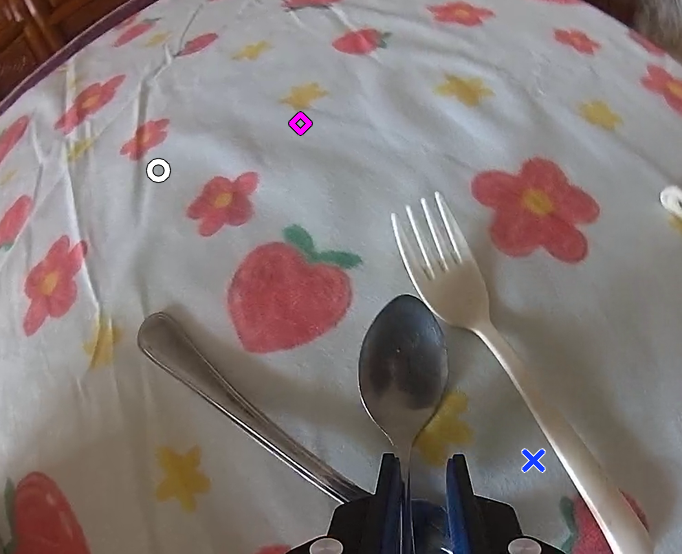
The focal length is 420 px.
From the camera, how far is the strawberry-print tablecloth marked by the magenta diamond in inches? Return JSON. {"estimate_in": 8.2}
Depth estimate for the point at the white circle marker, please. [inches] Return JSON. {"estimate_in": 8.4}
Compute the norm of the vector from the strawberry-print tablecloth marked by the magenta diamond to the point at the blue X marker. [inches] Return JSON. {"estimate_in": 7.3}
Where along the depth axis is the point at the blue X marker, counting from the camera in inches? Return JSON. {"estimate_in": 4.6}
